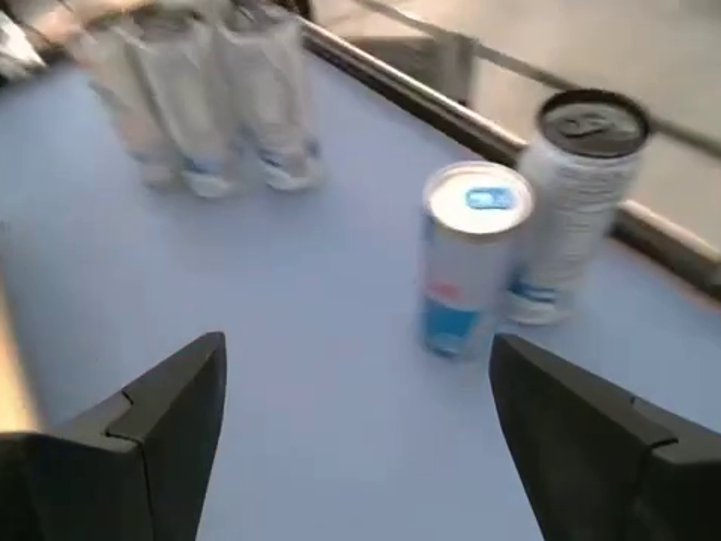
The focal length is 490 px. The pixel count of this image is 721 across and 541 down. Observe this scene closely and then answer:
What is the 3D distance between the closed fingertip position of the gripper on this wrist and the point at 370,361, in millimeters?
242

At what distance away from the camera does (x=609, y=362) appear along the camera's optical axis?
0.34 m

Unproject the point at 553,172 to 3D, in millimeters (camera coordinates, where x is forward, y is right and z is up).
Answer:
(249, 95, 49)

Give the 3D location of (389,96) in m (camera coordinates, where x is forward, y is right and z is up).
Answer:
(0.529, 0.030, 0.188)

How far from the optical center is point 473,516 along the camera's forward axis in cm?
28.3

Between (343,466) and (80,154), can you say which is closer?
(343,466)

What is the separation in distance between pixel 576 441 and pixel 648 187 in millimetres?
1751

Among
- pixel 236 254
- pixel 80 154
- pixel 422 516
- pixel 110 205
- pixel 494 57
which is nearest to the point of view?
pixel 422 516

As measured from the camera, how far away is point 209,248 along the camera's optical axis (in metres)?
0.42

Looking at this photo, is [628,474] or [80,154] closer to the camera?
[628,474]

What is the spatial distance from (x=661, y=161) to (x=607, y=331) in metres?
1.57

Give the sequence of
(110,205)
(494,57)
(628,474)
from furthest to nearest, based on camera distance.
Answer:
(494,57), (110,205), (628,474)

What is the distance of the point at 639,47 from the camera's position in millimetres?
2045

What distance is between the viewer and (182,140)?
1.324 feet

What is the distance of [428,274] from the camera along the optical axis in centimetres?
28.7

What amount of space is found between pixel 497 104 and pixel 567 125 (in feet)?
5.87

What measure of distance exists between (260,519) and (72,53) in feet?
1.21

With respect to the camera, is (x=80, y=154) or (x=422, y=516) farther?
(x=80, y=154)

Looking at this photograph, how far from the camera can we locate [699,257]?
365 mm

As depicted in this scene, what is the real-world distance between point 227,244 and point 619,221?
1.052ft

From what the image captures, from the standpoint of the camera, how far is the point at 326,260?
40.4 centimetres

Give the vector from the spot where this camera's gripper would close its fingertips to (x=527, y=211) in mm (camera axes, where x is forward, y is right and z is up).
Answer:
(136, 80, 48)

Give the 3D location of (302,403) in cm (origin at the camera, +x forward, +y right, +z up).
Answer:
(33.1, -4.0, -9.1)

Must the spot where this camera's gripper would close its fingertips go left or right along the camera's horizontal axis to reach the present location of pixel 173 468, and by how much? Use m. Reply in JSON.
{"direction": "left", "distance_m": 0.029}

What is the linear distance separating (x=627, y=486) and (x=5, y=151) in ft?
2.19

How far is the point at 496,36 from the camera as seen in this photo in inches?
86.33

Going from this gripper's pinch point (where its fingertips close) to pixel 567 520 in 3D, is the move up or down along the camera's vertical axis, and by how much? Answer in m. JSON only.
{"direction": "down", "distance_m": 0.022}
